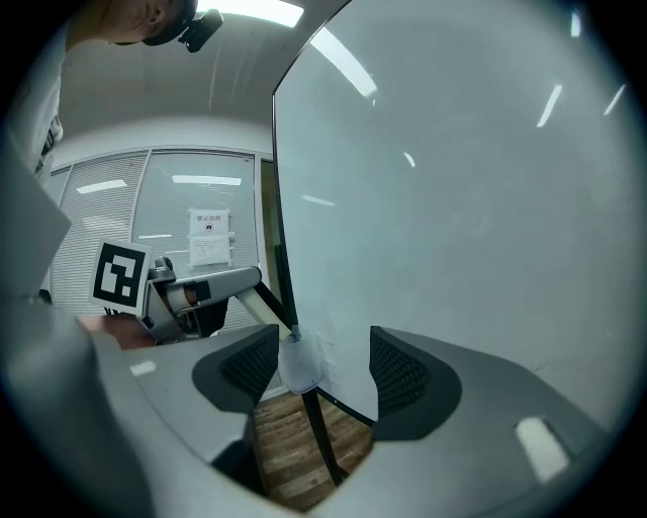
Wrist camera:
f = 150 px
The box at pixel (299, 364) lies at roughly 8.1 inches from the camera.
Between pixel (413, 261) and pixel (311, 273), the lens is nearest to pixel (413, 261).
Pixel (356, 259) has a depth from the camera of 6.9 inches.
Of the two, pixel (296, 271) and pixel (338, 263), the farther is pixel (296, 271).
Pixel (322, 279) has a depth from the camera of 8.9 inches.
